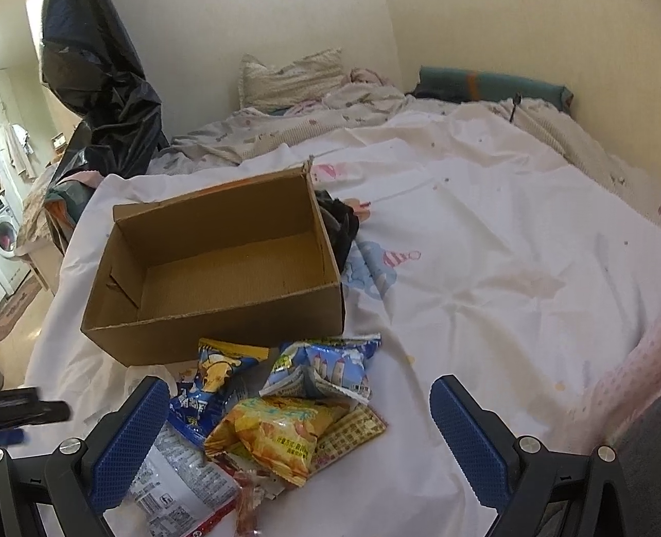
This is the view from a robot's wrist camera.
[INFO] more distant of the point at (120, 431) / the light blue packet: the light blue packet
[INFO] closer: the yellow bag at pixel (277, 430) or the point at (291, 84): the yellow bag at pixel (277, 430)
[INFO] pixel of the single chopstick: no single chopstick in view
